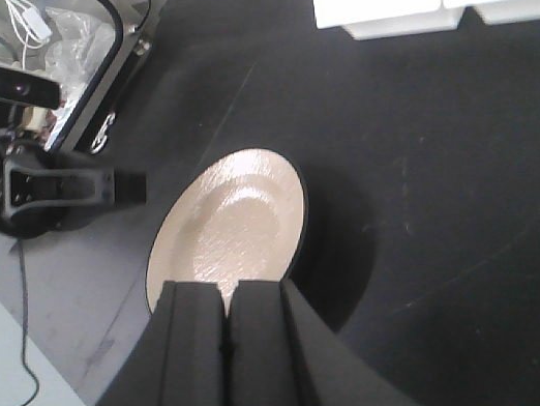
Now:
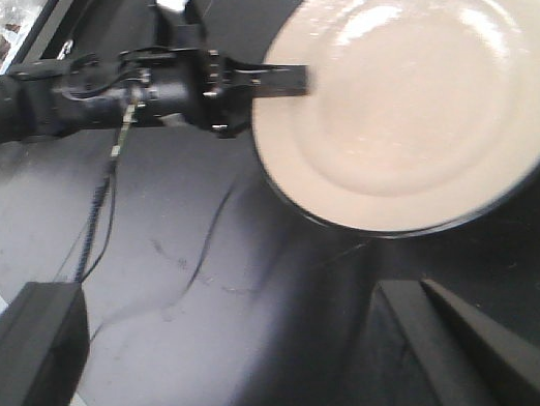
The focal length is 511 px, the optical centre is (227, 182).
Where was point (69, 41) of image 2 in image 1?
[112, 114]
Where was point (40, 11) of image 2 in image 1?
[85, 88]
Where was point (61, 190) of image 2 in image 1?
[106, 254]
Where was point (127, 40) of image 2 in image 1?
[167, 112]
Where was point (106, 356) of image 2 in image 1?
out of view
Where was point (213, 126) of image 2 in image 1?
moved
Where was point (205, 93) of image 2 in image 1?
moved
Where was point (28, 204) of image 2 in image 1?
[74, 269]
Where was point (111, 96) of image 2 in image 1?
moved
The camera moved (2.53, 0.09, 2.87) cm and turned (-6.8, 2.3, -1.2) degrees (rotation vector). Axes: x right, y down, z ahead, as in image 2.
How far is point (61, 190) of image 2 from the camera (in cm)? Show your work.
In image 1: (106, 254)
Lens distortion: small
Without the rotation = (106, 254) rotated by (6.8, -2.3, 1.2) degrees = (84, 191)
Parallax in x = 84 - 61 = 23 px
Pixels from centre = 84 - 227 = -143 px
Depth = (focal length × move right - pixels from centre × move ahead) / parallax = (511 × 2.53 - (-143) × 2.87) / 23 = (1292.83 - (-410.41)) / 23 = 1703.24 / 23 = 74.1 cm
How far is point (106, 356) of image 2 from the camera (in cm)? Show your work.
In image 1: out of view, so can't triangulate
Depth ≈ 51.7 cm
